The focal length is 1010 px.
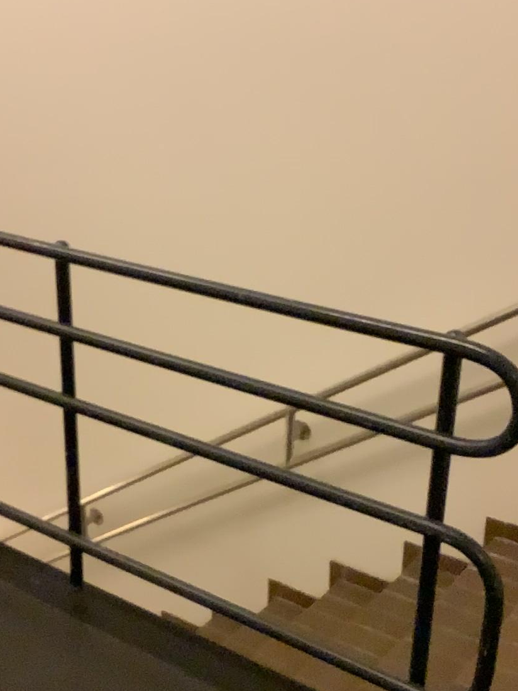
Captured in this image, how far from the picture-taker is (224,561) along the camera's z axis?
3910 millimetres

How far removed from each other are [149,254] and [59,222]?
480 millimetres

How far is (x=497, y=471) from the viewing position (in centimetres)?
312

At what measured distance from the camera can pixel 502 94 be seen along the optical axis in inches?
109

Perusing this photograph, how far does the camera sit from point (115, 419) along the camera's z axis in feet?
7.25

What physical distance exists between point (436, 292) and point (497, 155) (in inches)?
17.8

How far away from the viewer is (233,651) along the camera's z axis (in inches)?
96.0

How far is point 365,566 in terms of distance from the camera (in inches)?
137

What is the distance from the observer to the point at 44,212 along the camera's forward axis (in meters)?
3.98

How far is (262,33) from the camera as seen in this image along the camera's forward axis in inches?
124

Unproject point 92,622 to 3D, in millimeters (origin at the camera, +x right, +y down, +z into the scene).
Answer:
(-399, 664, 2379)

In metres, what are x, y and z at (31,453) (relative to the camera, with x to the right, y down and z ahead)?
(-1.03, 0.49, 4.53)

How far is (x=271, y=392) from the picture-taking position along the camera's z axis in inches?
79.1

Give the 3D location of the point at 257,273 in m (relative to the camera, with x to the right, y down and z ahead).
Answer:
(-0.01, -0.24, 3.45)

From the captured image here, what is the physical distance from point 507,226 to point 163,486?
74.4 inches

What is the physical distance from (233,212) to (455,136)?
85cm
